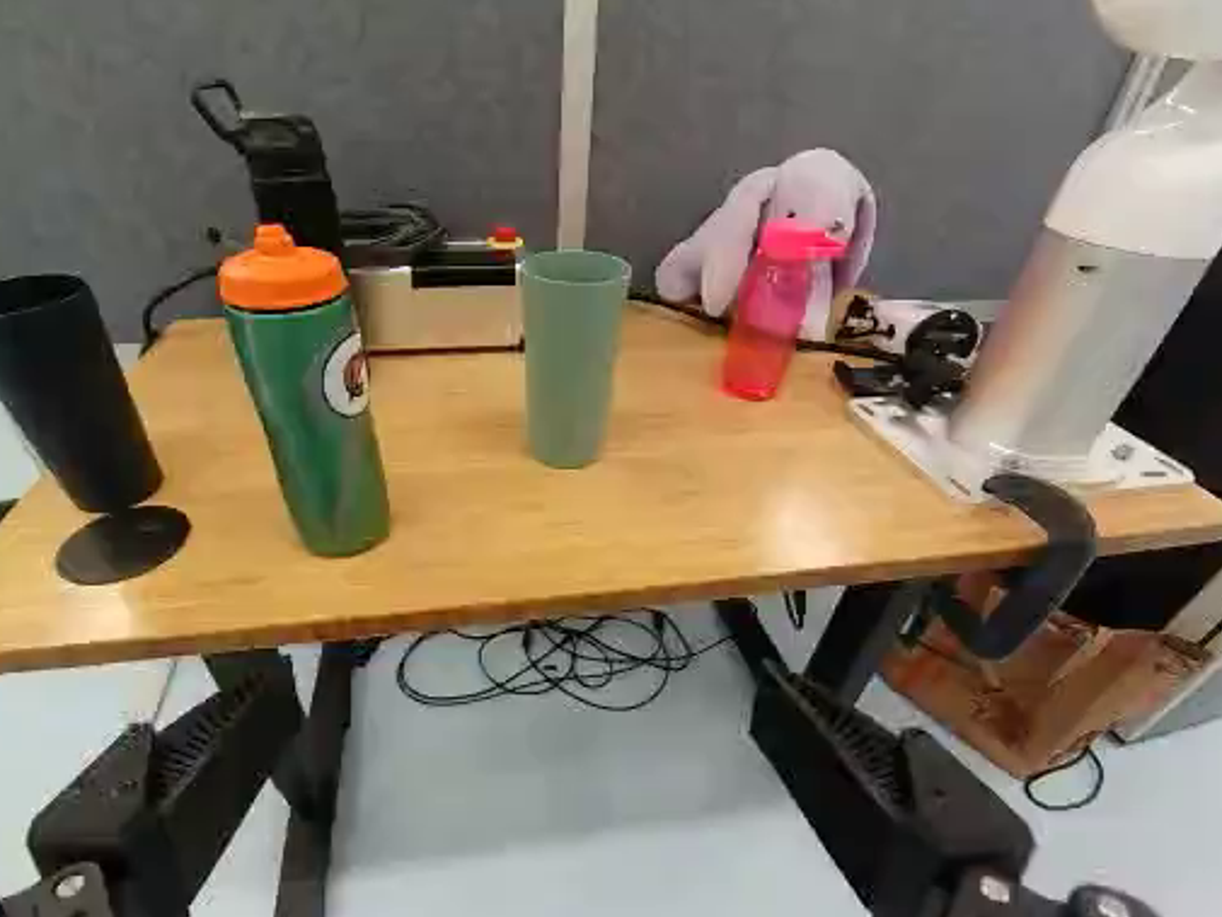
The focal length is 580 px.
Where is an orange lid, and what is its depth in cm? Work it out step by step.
Location: (272, 277)
Edges: (221, 266), (339, 266)
Size in pixels = 339 - 221 = 118 px
Physical size ≈ 6.5 cm
Distance = focal length · physical size / size in pixels = 580 · 6.5 / 118 = 31.9 cm
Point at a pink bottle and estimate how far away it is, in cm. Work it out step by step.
Location: (777, 281)
Edges: (738, 293), (799, 323)
Size in pixels = √((799 - 738)² + (323 - 293)²) = 68 px
Physical size ≈ 6.9 cm
Distance = focal length · physical size / size in pixels = 580 · 6.9 / 68 = 58.9 cm
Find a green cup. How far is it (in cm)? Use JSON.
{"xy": [572, 289], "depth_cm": 42.9}
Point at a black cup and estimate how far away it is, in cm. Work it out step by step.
Location: (35, 337)
Edges: (13, 418), (114, 360)
Size in pixels = √((114 - 13)² + (418 - 360)²) = 116 px
Physical size ≈ 8.1 cm
Distance = focal length · physical size / size in pixels = 580 · 8.1 / 116 = 40.5 cm
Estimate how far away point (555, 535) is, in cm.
46.9
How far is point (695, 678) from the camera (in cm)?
117.8
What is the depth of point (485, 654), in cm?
122.1
